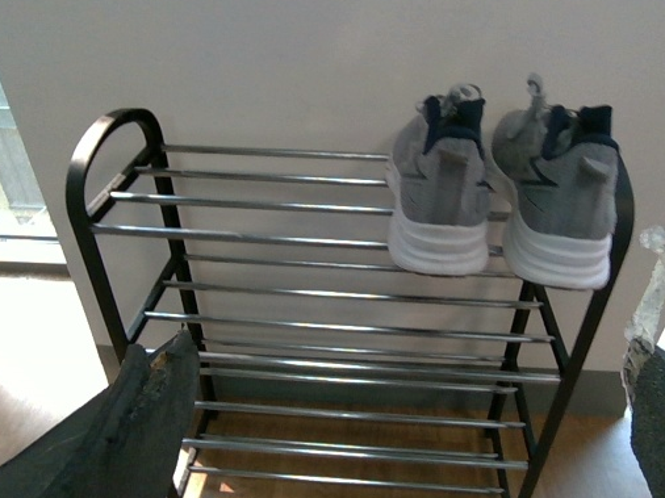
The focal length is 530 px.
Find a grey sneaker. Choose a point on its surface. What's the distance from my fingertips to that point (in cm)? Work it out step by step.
Where the fingertips would meet: pixel (405, 350), depth ≈ 10.2 cm
Grey sneaker: pixel (434, 167), depth ≈ 36.9 cm
Ahead = object depth - fingertip depth = 36.9 - 10.2 = 26.7 cm
Right of the fingertips ≈ 4.4 cm
Down from the fingertips ≈ -7.2 cm
Straight-line distance = √(ahead² + right² + down²) = √(26.7² + 4.4² + (-7.2)²) = 28.0 cm
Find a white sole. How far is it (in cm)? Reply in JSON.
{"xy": [426, 249], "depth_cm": 37.9}
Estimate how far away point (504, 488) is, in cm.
74.2
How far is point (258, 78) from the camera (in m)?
0.533
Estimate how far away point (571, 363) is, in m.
0.441
